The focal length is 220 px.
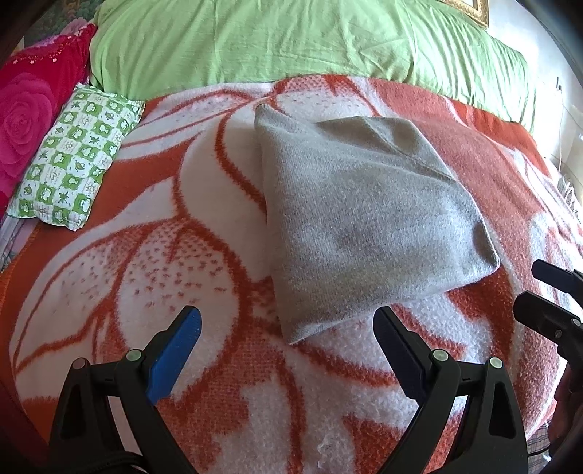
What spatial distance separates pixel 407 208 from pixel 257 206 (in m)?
0.17

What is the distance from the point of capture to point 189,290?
21.1 cm

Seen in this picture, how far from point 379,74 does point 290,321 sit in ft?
1.88

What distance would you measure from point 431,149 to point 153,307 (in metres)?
0.39

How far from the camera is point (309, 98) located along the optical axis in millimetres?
412

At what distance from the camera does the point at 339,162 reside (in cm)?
22.2

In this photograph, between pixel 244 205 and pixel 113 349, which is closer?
pixel 113 349

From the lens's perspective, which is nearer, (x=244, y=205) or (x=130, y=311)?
(x=130, y=311)

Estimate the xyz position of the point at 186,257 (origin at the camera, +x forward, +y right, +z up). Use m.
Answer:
(0.234, -0.116, -0.016)

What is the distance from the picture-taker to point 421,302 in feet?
0.61

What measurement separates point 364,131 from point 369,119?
0.129ft

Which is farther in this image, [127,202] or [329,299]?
[127,202]

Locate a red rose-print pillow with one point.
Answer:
(24,120)

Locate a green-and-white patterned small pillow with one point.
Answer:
[73, 161]

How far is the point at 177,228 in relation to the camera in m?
0.26

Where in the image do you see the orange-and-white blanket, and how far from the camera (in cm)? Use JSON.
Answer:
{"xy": [146, 255], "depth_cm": 23.5}

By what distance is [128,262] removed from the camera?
229 millimetres

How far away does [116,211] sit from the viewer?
28.1 cm

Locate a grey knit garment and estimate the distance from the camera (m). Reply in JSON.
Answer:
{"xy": [364, 218], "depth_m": 0.180}

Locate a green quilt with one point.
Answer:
(291, 40)

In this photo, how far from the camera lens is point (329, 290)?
6.15 inches

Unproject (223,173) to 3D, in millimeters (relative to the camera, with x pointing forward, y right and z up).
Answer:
(312, -97, 104)
